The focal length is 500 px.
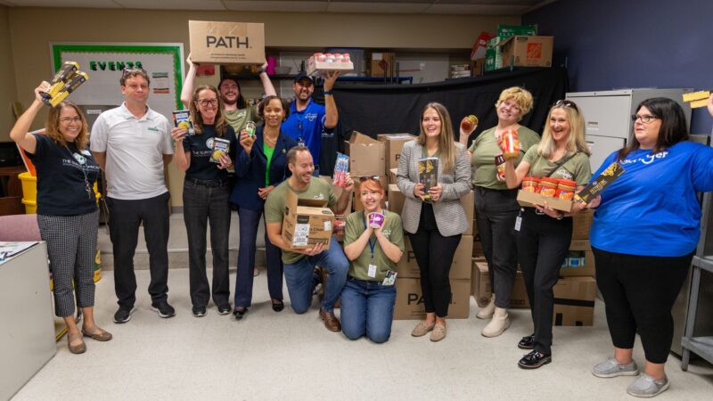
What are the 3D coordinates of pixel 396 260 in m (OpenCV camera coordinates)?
(0.23, 0.35, 2.95)

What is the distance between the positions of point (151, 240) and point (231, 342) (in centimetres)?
83

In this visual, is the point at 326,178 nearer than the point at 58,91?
No

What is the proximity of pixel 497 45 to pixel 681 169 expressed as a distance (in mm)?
2959

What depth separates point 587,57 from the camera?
450 cm

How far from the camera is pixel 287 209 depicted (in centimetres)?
297

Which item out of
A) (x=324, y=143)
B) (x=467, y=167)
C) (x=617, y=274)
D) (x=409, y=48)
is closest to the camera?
(x=617, y=274)

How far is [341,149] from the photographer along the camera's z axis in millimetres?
4793

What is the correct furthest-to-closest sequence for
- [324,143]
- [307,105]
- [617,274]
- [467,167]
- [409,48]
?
[409,48] → [324,143] → [307,105] → [467,167] → [617,274]

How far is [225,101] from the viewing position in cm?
366

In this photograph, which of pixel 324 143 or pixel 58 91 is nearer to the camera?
pixel 58 91

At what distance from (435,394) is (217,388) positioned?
42.9 inches

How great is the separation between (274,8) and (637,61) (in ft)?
12.0

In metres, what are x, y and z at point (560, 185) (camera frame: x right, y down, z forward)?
(1.00, -0.07, 2.46)

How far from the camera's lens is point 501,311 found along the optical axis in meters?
3.16

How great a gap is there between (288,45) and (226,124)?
2.91 metres

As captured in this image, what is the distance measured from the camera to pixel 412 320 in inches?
132

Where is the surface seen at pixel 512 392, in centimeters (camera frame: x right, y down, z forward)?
(77, 95, 249)

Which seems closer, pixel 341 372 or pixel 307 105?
pixel 341 372

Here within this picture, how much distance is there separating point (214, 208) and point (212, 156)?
1.20 feet

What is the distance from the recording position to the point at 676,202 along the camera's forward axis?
2.25 metres

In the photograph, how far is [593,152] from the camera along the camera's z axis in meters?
3.71

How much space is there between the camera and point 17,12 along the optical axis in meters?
5.45
